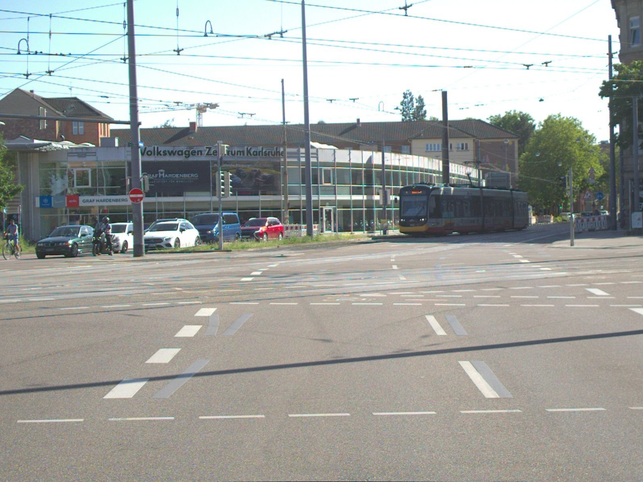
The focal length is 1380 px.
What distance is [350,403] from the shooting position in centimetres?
1174

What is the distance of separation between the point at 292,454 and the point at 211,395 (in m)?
3.21

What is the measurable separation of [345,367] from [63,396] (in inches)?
134

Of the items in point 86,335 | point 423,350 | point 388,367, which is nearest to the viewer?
point 388,367

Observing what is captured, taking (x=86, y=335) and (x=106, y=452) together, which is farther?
(x=86, y=335)

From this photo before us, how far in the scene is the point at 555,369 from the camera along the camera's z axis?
1448cm

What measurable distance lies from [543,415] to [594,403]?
0.93 meters

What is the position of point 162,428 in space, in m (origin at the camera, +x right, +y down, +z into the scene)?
(-1.20, 1.41, 10.41)

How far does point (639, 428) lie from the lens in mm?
10374

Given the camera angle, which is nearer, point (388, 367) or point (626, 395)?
point (626, 395)

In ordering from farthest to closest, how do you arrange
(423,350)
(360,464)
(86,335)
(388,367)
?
1. (86,335)
2. (423,350)
3. (388,367)
4. (360,464)

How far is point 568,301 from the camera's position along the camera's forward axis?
2388 cm

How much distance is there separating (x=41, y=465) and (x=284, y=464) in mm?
1540

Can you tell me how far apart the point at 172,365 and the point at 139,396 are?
8.16 ft

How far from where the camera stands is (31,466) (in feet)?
28.8

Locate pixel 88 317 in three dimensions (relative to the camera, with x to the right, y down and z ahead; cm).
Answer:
(-347, 113, 2055)

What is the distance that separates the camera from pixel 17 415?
11.1 meters

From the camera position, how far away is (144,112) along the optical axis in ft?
180

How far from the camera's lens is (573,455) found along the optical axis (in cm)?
923

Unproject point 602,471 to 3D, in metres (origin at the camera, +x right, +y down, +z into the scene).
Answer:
(1.74, 1.42, 8.53)

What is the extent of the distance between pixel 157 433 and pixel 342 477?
2.30m

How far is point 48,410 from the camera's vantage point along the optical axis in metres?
11.4

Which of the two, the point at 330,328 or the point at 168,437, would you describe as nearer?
the point at 168,437
